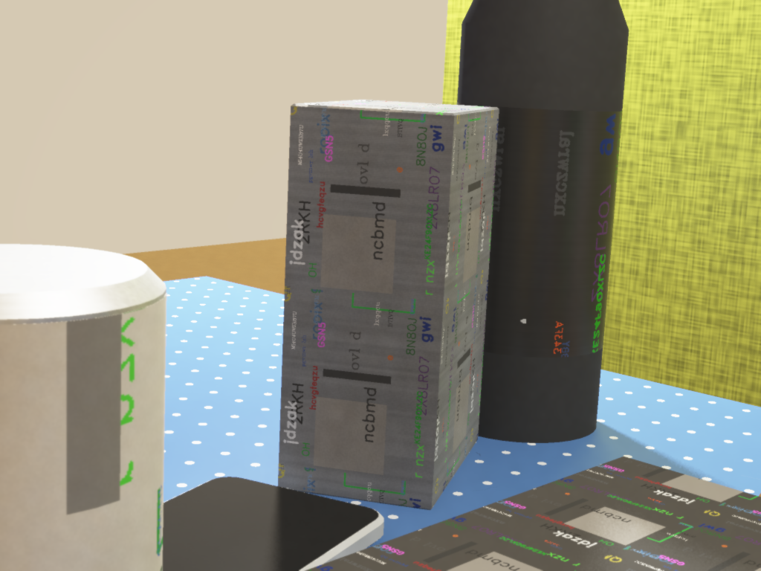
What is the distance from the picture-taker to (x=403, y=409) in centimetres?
46.0

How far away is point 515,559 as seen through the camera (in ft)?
1.15

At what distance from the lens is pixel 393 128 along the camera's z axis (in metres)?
0.44

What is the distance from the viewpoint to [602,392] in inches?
25.48

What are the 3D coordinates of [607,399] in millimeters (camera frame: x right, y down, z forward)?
(118, 59, 634)

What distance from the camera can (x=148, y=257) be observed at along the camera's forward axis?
17.740 ft

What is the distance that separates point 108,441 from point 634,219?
2.656 feet

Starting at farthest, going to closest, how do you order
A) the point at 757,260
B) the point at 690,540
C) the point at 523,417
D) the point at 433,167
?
the point at 757,260, the point at 523,417, the point at 433,167, the point at 690,540

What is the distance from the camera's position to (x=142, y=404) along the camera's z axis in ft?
0.80

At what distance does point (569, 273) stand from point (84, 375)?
0.34 meters

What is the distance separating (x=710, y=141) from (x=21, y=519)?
80.2 centimetres

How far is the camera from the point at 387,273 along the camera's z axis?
45.3 cm

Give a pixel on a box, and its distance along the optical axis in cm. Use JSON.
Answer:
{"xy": [384, 297], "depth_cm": 45.5}

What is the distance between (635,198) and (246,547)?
2.181ft

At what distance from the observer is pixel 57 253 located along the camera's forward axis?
0.883 ft

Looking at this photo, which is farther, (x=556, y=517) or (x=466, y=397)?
(x=466, y=397)

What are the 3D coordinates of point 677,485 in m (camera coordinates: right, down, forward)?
(0.102, 0.069, 0.419)

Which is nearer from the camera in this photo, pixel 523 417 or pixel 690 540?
pixel 690 540
